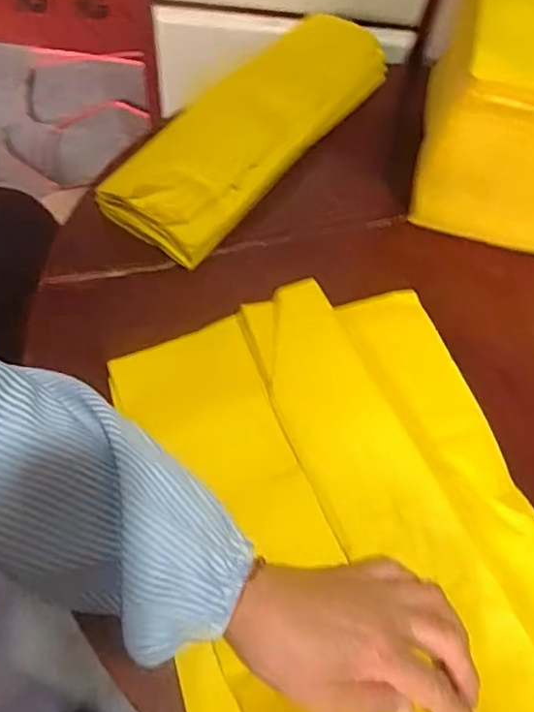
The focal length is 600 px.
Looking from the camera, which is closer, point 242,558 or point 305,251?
point 242,558

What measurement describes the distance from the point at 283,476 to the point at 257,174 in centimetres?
28.2

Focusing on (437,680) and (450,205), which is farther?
(450,205)

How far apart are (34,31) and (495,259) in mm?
1270

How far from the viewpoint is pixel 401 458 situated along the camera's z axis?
47.3cm

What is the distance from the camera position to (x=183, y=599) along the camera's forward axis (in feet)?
1.115

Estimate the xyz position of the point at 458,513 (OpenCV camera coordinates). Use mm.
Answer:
(139, 111, 459)

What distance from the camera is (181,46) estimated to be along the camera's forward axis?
76.6cm

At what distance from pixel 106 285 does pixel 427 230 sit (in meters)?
0.319

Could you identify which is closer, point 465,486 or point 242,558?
point 242,558

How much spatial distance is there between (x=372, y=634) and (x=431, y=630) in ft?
0.150

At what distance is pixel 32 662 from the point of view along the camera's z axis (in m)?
0.836

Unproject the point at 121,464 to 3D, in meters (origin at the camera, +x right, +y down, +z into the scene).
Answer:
(-0.080, 0.057, 0.337)

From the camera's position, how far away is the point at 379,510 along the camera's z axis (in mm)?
453

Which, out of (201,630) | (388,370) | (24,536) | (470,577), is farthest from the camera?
(388,370)

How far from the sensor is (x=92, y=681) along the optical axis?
32.33 inches

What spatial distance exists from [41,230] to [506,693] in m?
0.513

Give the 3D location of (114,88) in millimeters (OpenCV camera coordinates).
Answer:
(-374, -664, 1404)

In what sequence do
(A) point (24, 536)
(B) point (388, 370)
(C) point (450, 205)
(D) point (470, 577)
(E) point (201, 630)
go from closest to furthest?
(A) point (24, 536)
(E) point (201, 630)
(D) point (470, 577)
(B) point (388, 370)
(C) point (450, 205)

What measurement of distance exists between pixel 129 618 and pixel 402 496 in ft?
0.710

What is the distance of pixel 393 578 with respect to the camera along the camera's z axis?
0.414 metres

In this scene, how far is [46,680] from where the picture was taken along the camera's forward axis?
0.834m

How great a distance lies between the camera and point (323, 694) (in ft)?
1.170
